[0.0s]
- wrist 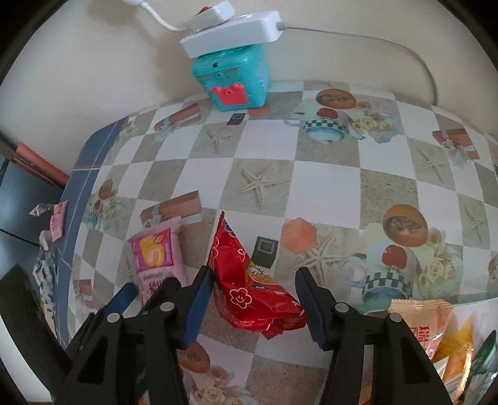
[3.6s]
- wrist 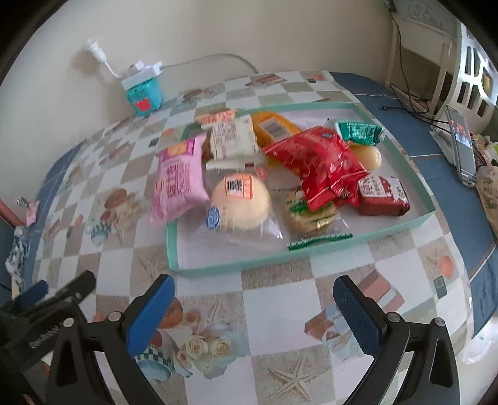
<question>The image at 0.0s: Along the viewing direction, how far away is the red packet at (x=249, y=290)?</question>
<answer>9.7 cm</answer>
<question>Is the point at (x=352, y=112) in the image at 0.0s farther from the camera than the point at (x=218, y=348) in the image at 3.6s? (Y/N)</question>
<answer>Y</answer>
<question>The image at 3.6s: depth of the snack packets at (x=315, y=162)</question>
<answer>16.1 cm</answer>
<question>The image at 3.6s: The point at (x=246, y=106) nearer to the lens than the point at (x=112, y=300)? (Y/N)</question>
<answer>N</answer>
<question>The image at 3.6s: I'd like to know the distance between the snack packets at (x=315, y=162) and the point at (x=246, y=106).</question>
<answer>24.4 cm</answer>
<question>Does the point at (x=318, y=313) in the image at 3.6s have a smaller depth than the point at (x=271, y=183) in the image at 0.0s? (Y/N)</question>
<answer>Y</answer>
